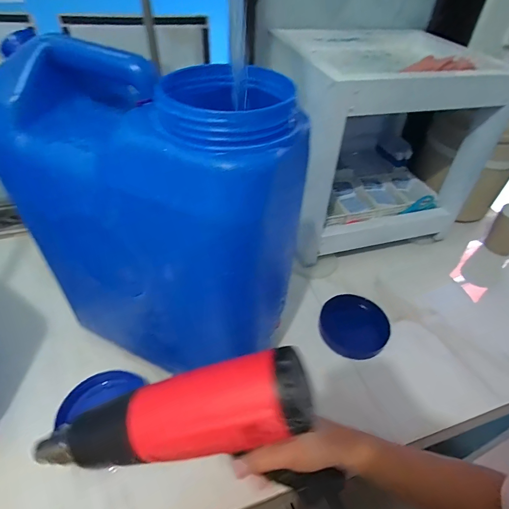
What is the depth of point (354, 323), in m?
0.598
